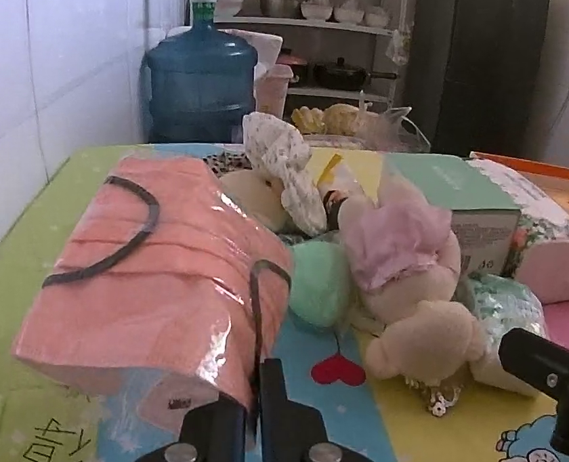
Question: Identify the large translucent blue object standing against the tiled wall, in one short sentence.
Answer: It is a large plastic water bottle, the kind used on a water dispenser.

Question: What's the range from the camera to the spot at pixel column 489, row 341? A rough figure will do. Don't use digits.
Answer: Seven inches.

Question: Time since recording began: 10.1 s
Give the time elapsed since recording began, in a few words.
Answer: 10.1 s

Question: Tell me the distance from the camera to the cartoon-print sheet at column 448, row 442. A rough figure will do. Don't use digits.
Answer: Six inches.

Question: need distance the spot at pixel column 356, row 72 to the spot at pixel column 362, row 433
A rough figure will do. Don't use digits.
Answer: Eighty-one inches.

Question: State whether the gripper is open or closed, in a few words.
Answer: Closed, or nearly so.

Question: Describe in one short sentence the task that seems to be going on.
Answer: The gripper seems to be picking up or moving a plastic-wrapped pink item with dark straps on a cluttered table.

